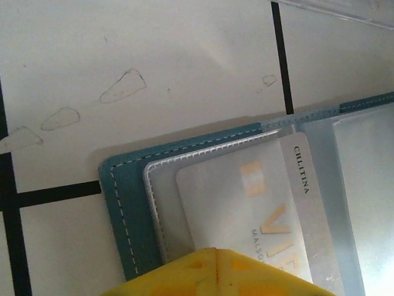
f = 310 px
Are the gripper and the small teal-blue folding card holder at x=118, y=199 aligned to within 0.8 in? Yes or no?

No

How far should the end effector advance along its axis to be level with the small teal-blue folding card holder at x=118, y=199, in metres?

0.007 m

